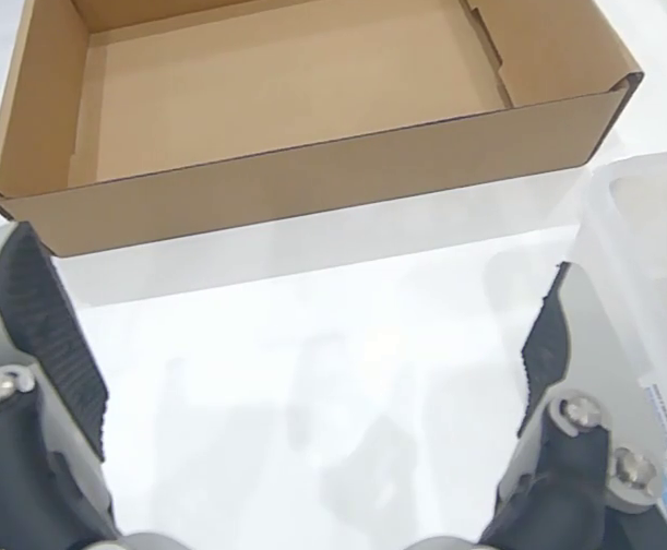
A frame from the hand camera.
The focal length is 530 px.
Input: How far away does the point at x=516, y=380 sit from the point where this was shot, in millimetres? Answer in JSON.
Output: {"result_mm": 266}
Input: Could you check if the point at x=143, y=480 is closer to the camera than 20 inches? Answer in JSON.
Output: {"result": true}
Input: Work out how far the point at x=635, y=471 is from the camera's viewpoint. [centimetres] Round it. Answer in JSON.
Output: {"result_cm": 9}
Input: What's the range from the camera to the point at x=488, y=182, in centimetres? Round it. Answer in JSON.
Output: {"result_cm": 32}
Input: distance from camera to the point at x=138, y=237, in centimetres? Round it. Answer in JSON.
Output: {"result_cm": 29}
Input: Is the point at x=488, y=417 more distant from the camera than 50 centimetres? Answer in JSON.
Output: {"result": false}
